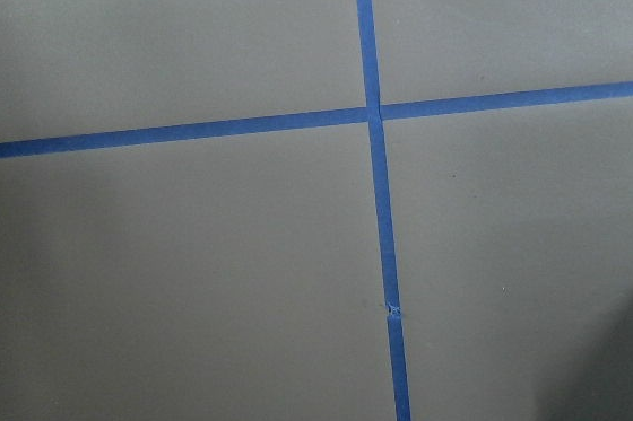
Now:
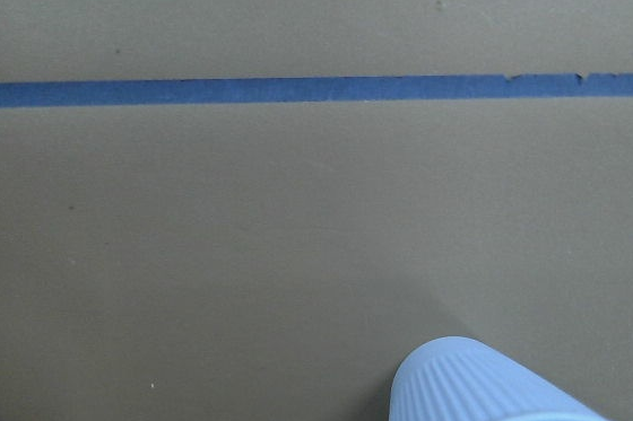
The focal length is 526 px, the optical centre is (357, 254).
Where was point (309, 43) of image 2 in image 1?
[597, 63]
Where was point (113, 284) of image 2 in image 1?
[478, 223]
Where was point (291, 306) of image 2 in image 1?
[590, 230]
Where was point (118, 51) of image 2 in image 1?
[482, 77]
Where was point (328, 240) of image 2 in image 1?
[612, 186]
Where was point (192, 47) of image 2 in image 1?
[527, 72]
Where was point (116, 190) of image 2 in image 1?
[481, 163]
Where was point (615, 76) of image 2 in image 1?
out of view
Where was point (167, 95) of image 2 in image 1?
[512, 102]
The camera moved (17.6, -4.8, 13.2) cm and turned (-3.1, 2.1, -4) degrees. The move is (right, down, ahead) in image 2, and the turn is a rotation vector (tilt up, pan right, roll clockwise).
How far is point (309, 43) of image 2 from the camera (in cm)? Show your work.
In image 1: (597, 63)
Lens distortion: small
With the camera's turn undone = (597, 63) rotated by (3.1, -2.1, 4) degrees = (592, 50)
Parallax in x = 592 - 309 = 283 px
Pixels from centre = 592 - 357 = 235 px
Depth = (focal length × move right - pixels from centre × move ahead) / parallax = (526 × 17.6 - 235 × 13.2) / 283 = (9257.6 - 3102) / 283 = 6155.6 / 283 = 21.8 cm
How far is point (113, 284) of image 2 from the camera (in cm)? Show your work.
In image 1: (478, 223)
Lens distortion: small
With the camera's turn undone = (478, 223) rotated by (3.1, -2.1, 4) degrees = (461, 203)
Parallax in x = 461 - 113 = 348 px
Pixels from centre = 461 - 357 = 104 px
Depth = (focal length × move right - pixels from centre × move ahead) / parallax = (526 × 17.6 - 104 × 13.2) / 348 = (9257.6 - 1372.8) / 348 = 7884.8 / 348 = 22.7 cm
